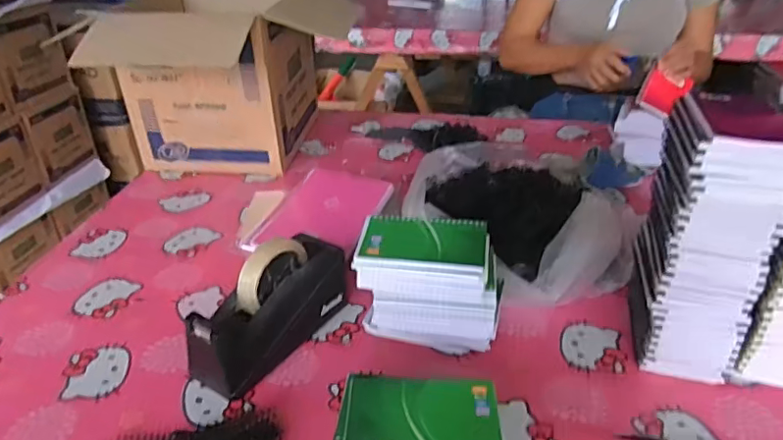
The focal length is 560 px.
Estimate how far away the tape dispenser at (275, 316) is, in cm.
63.8
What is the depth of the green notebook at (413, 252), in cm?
59.1
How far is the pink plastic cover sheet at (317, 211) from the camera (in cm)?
88.4
